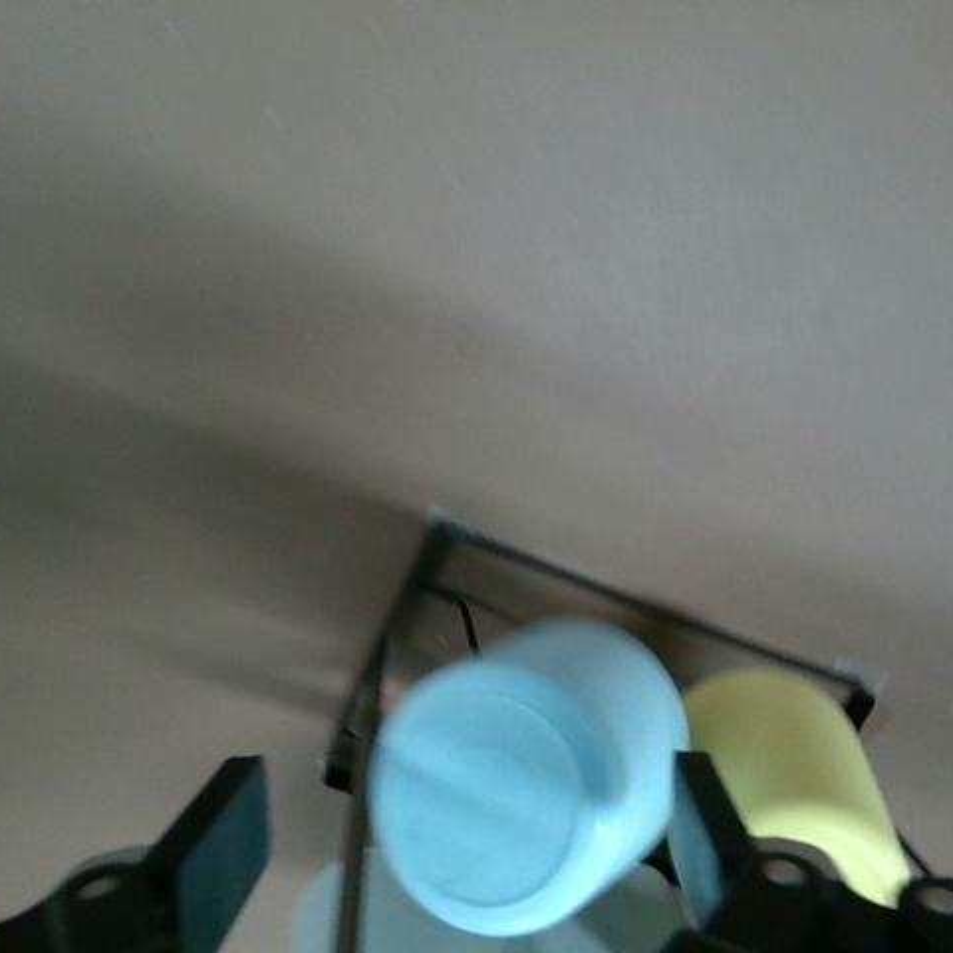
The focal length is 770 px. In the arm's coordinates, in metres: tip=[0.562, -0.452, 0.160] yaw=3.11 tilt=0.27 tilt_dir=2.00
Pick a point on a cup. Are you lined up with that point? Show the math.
Cup: at (521, 773)
Going straight down, the gripper lands at: (464, 698)
Error right in the image ≈ 0.012 m
Error up in the image ≈ -0.015 m
Image right, in the arm's axes = (cos(yaw), sin(yaw)) = (cos(3.11), sin(3.11)) = (-1.000, 0.032)
Image up, in the arm's axes = (-sin(yaw), cos(yaw)) = (-0.032, -1.000)
Move = error right × image right + error up × image up = 0.012 × (-1.000, 0.032) + (-0.015) × (-0.032, -1.000) = (-0.012, 0.015) m
Target = tip + move = (0.562, -0.452) + (-0.012, 0.015) = (0.550, -0.437) m
Length of the move = √((-0.012)² + 0.015²) = 0.019 m
Lined up (within 0.02 m)? 0.019 < 0.02, so yes
